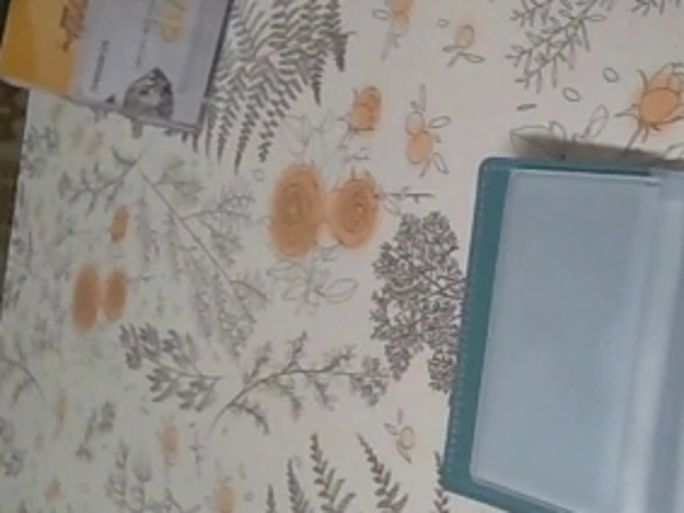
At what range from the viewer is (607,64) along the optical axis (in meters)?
0.27

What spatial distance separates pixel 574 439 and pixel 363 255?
12.7cm

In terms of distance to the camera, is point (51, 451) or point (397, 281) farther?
point (51, 451)

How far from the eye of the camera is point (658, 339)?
0.24 meters

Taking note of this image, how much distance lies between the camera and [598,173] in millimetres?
259

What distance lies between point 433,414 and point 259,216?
0.469ft

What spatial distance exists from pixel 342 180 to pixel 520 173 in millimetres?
110

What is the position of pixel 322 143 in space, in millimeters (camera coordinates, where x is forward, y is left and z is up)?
(391, 7, 46)

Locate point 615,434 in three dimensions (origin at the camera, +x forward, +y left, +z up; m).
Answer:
(0.246, -0.073, -0.048)

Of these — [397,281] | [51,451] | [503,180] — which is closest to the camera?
[503,180]

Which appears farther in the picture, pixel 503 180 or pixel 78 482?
pixel 78 482

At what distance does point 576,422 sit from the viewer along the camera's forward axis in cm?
25.7

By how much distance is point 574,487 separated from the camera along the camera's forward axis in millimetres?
256

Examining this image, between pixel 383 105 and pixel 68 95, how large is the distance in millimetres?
184

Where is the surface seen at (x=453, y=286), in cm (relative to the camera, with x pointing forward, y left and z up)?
(31.8, -3.8, -1.0)

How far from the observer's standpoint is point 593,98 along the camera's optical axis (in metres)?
0.28

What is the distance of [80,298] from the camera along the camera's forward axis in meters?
0.58

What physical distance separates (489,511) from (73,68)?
11.67 inches

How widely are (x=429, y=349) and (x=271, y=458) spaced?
0.10 meters

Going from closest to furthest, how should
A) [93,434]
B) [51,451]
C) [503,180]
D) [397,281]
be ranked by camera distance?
[503,180], [397,281], [93,434], [51,451]

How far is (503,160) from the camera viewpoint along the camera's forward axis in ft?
0.94

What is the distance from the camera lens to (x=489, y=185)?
0.29 metres
